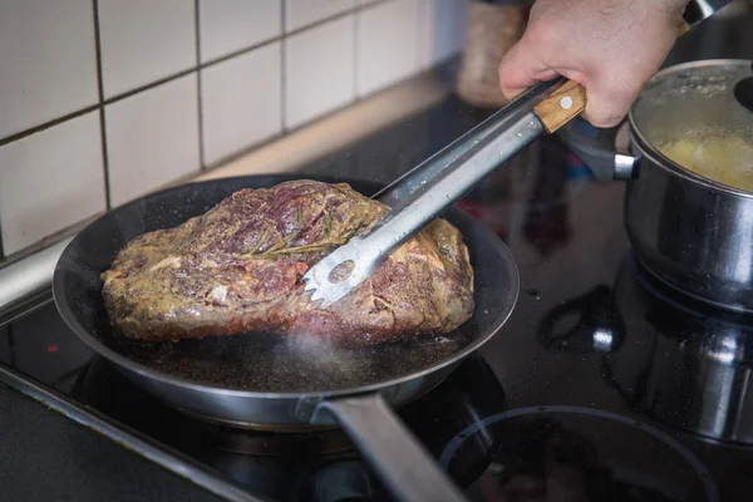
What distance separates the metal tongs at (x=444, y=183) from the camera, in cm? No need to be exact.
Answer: 83 cm
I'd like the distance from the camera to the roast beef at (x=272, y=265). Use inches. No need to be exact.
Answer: 33 in
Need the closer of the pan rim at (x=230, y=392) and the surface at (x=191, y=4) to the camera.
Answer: the pan rim at (x=230, y=392)
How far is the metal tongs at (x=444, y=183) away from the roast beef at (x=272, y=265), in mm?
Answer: 113 mm
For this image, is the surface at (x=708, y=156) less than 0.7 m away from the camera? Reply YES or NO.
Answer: NO
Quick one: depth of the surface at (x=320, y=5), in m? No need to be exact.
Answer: 1.09 m
